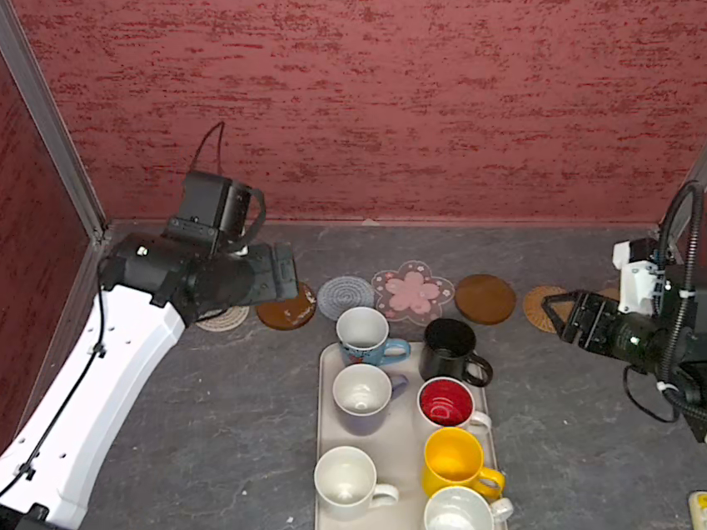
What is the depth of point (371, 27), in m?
0.94
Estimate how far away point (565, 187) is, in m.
1.19
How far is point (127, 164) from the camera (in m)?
1.17
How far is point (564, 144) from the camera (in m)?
1.11
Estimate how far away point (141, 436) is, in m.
0.95
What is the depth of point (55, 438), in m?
0.43
